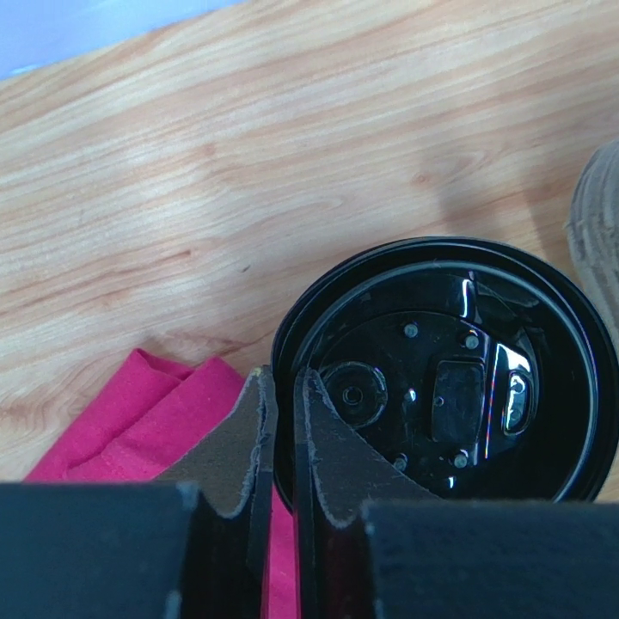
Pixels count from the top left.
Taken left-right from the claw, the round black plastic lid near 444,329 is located four centimetres to the right.
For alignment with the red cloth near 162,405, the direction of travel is left.
